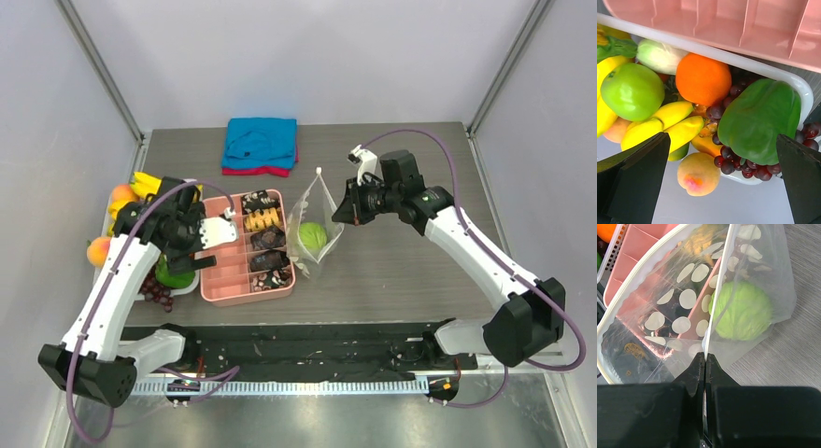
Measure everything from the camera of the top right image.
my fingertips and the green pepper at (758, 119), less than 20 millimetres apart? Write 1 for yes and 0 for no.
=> 0
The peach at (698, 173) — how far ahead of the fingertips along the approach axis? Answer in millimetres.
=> The peach at (698, 173) is 35 millimetres ahead.
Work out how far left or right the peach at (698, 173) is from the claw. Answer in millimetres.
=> That's 42 millimetres to the left.
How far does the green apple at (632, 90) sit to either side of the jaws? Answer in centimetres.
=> I'd say 11.4 centimetres to the left.
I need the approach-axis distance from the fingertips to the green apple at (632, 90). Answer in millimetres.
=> 87 millimetres.
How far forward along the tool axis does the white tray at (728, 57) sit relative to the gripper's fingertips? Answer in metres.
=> Roughly 0.093 metres ahead of the tips.
